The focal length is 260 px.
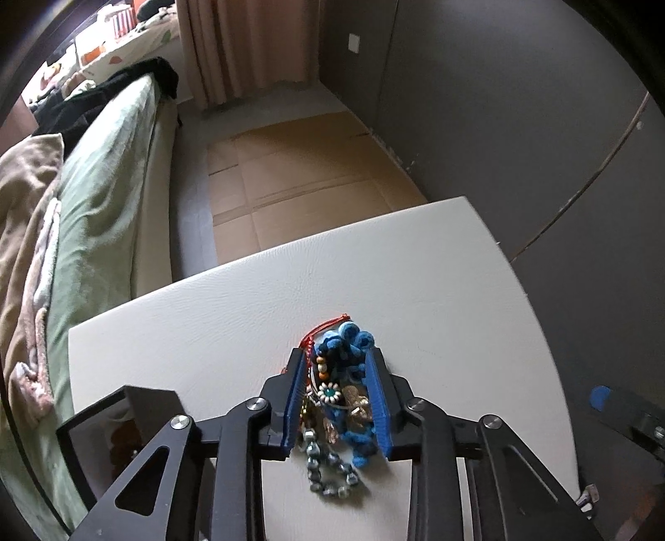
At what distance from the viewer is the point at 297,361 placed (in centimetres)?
10.9

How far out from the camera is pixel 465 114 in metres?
0.48

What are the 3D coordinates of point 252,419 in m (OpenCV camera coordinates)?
(-0.026, 0.041, 0.070)

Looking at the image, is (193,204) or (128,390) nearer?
(128,390)

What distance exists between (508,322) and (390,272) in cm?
11.0

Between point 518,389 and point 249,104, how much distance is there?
149.2 cm

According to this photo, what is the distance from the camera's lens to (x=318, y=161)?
2.801ft

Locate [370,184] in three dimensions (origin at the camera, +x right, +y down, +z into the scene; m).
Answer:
(0.123, -0.353, 0.813)

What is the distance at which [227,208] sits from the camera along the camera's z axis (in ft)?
2.51

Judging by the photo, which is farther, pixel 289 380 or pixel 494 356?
pixel 494 356

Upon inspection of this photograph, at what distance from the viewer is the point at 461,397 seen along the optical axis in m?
0.15

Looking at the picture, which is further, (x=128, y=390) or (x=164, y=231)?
(x=164, y=231)

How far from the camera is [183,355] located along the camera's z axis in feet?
0.53

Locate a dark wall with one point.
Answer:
(519, 104)

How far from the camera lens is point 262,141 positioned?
0.90 metres

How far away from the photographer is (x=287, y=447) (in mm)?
66

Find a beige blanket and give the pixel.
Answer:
(20,233)

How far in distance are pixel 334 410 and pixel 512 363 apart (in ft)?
0.47

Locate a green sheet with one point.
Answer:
(104, 199)

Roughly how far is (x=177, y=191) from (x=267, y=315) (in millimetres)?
919

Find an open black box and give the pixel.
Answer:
(108, 437)

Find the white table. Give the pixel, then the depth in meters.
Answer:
[436, 299], 0.183 meters
